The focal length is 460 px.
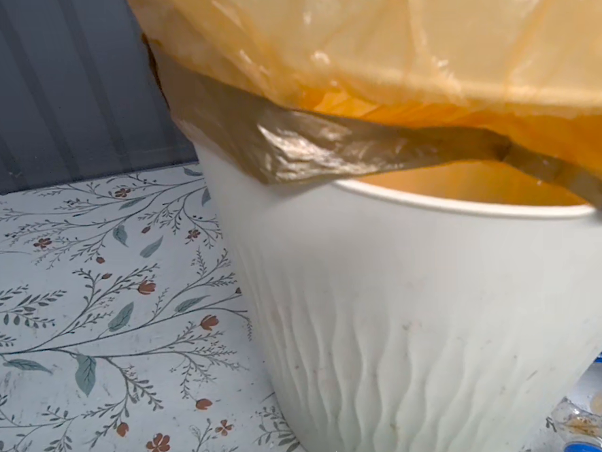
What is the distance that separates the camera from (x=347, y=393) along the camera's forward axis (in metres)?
0.212

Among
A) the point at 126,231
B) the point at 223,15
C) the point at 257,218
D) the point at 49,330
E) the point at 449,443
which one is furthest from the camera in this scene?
the point at 126,231

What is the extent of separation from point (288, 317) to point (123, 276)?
299 millimetres

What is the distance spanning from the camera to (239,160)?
0.444 feet

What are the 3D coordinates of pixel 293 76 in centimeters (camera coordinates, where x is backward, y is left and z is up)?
(-10.5, 0.1, 2.9)

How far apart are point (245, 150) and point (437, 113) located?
0.053 metres

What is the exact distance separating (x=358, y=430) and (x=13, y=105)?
1.625 ft

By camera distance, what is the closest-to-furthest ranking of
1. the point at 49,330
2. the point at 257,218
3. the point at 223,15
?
the point at 223,15 → the point at 257,218 → the point at 49,330

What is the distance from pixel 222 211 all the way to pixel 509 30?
0.428ft

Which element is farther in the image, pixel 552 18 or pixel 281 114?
pixel 281 114

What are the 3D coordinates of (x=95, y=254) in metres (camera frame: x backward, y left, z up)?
(-0.479, 0.194, -0.029)

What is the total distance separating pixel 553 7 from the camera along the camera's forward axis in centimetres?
8.2

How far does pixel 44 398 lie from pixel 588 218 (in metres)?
0.389

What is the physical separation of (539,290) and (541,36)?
0.260ft

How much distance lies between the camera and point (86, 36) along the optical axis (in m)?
0.520

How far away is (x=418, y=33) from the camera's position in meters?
0.090

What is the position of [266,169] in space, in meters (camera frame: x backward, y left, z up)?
(-0.127, 0.008, 0.013)

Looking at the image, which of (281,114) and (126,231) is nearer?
(281,114)

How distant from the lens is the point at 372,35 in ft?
0.302

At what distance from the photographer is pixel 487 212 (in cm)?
11.6

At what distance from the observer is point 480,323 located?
149 mm

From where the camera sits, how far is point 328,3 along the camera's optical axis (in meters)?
0.094

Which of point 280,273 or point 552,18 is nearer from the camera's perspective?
point 552,18
